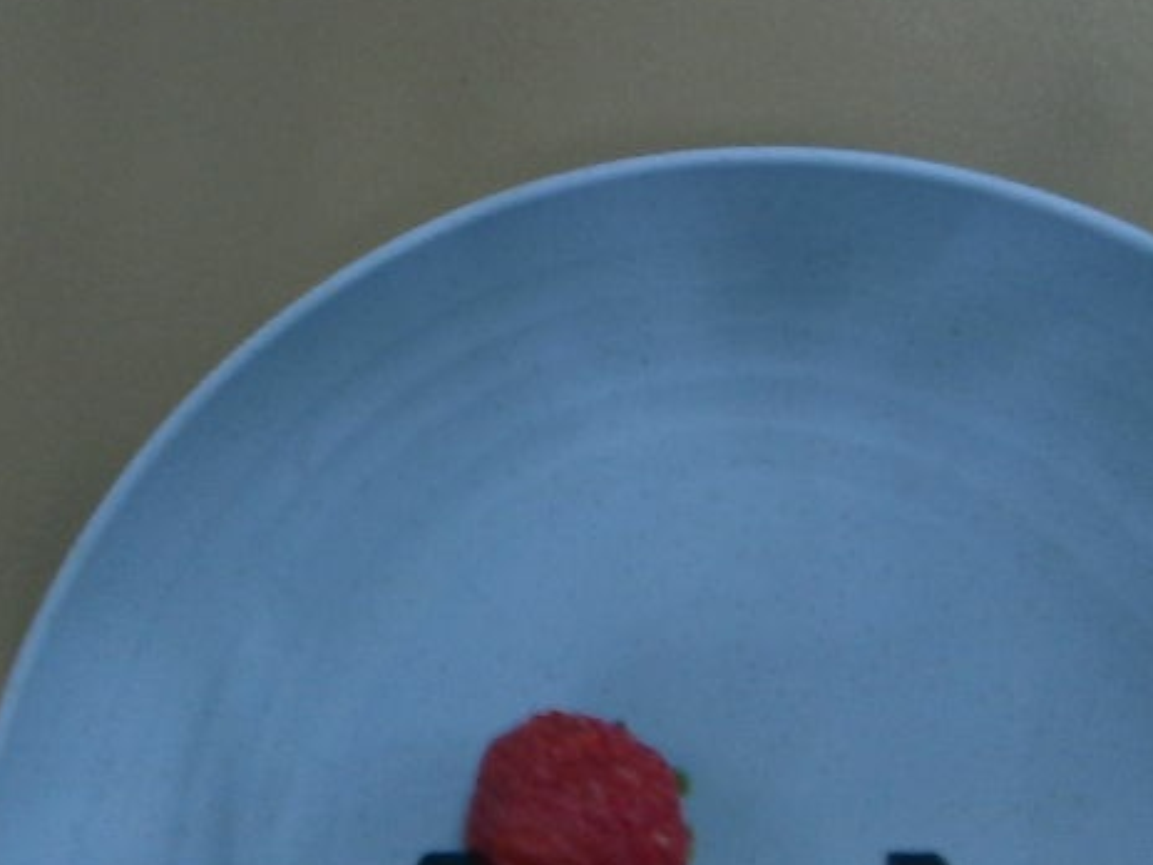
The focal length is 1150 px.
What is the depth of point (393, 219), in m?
0.203
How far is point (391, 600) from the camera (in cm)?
18.4
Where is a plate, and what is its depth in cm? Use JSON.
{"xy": [779, 431], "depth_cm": 18.3}
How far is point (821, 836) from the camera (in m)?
0.171
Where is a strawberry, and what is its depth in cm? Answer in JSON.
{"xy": [580, 801], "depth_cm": 15.4}
